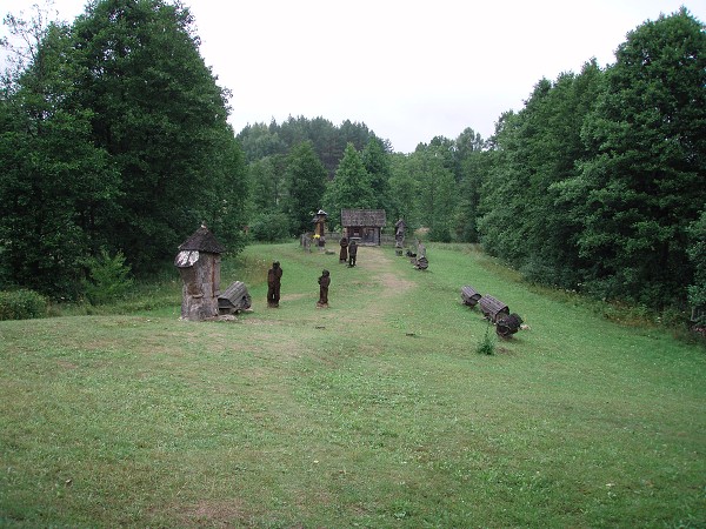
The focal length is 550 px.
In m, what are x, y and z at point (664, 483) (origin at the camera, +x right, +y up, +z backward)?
(4.25, -3.00, -7.57)

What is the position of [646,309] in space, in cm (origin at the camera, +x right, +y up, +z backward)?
(1365, -211, -2580)

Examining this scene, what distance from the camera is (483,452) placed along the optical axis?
8.55m

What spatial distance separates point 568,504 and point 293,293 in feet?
70.8

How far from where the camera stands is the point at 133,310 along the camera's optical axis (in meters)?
20.8

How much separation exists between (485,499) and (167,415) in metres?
4.87

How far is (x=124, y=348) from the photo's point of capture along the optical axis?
12.1m

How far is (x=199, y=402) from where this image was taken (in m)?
9.38

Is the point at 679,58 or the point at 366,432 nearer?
the point at 366,432

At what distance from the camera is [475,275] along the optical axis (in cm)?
3884

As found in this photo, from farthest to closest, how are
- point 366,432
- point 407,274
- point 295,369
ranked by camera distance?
point 407,274 → point 295,369 → point 366,432

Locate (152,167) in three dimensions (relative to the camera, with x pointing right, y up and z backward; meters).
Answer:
(-10.79, 5.22, -29.84)

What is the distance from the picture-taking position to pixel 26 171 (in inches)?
859

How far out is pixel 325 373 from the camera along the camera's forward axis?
41.4 feet

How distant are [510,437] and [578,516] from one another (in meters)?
2.47

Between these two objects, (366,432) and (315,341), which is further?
(315,341)

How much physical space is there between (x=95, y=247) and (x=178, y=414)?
2164 centimetres

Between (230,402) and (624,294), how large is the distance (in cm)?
2461

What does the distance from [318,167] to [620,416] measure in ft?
208

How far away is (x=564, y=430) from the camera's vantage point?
9.84 metres

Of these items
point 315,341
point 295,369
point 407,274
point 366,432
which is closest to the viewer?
point 366,432

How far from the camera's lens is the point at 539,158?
128 feet

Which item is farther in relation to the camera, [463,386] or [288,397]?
[463,386]
